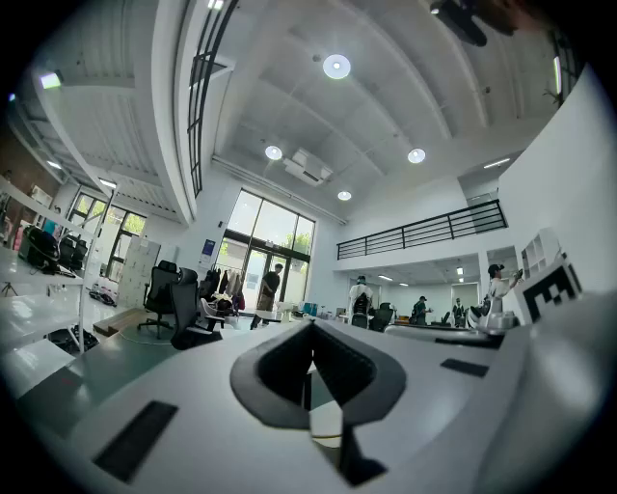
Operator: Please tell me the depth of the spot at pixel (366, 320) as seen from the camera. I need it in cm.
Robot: 241.8 cm.
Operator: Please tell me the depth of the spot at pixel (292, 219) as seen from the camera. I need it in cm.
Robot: 610.6 cm.
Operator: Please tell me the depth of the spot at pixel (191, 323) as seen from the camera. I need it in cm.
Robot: 125.1 cm.
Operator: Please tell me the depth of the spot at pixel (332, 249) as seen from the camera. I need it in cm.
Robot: 658.7 cm.
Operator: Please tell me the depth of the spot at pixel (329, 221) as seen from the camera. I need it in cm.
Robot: 684.4 cm.
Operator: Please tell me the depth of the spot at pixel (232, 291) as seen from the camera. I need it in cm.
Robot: 383.4 cm.
